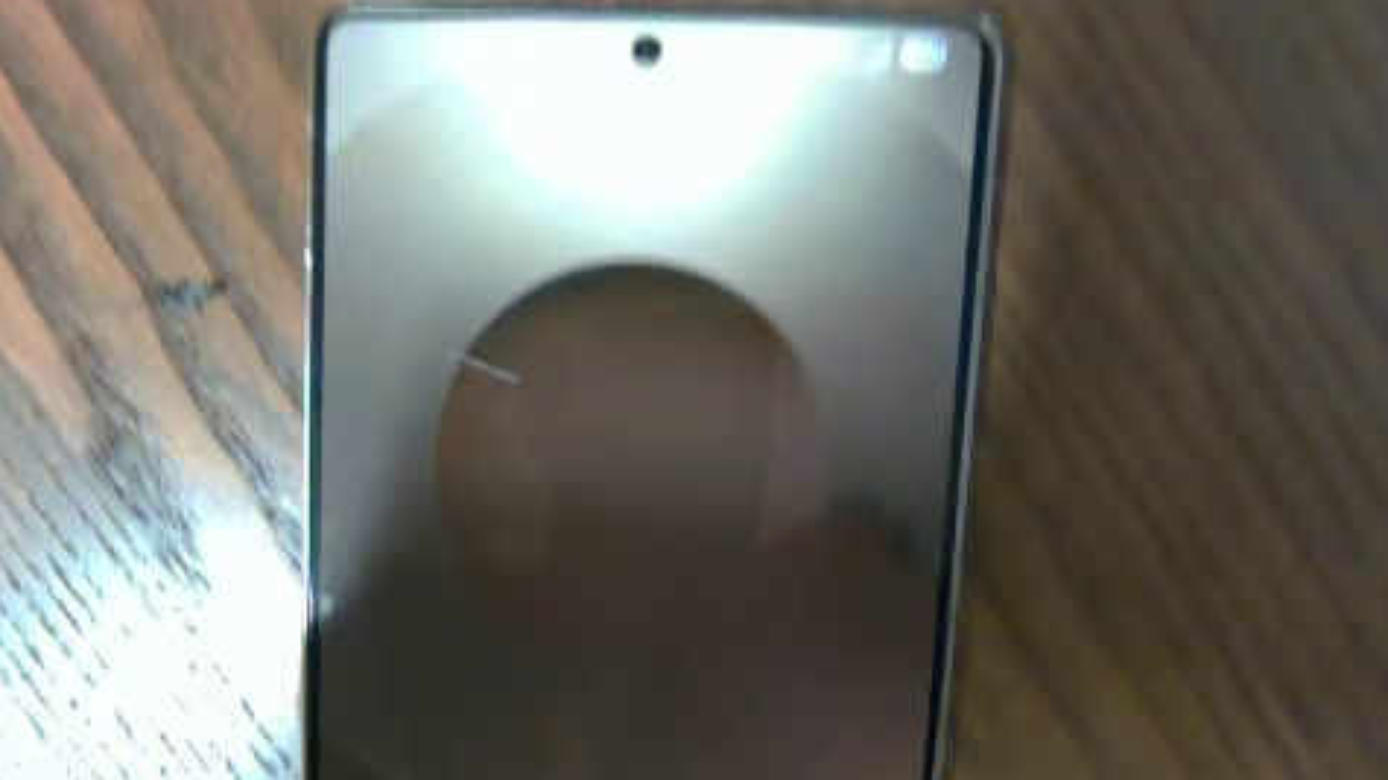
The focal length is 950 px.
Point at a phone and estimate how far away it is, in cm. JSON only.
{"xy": [653, 205], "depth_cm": 11.0}
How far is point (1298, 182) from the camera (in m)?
0.11
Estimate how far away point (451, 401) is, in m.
0.11
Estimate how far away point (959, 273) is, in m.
0.11
